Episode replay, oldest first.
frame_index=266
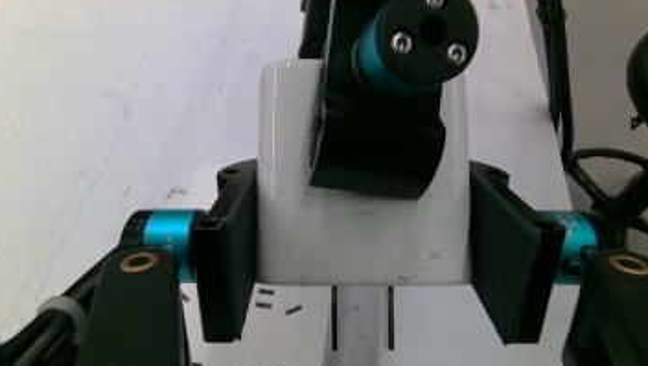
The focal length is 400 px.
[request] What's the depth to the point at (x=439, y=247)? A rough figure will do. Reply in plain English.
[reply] The distance between the lens and the point at (x=439, y=247) is 91 millimetres.
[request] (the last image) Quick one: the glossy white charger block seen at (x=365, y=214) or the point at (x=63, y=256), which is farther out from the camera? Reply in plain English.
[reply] Of the point at (x=63, y=256) and the glossy white charger block seen at (x=365, y=214), the camera is farther from the point at (x=63, y=256).
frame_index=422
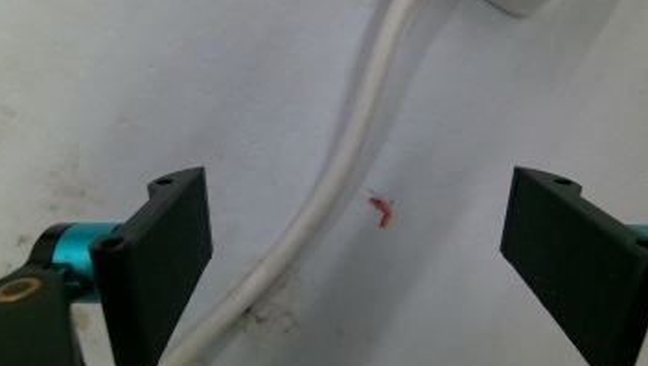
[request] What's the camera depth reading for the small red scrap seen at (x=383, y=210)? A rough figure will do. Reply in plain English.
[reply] The small red scrap seen at (x=383, y=210) lies at roughly 139 millimetres from the camera.
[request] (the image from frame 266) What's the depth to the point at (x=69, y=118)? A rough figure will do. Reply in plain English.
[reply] The camera sees the point at (x=69, y=118) at a depth of 297 millimetres.
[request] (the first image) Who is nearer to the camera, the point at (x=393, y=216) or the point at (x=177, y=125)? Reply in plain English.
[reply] Of the two, the point at (x=393, y=216) and the point at (x=177, y=125), the one nearest the camera is the point at (x=393, y=216).
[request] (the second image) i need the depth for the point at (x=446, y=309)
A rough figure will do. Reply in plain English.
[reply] Relative to the camera, the point at (x=446, y=309) sits at a depth of 140 millimetres.
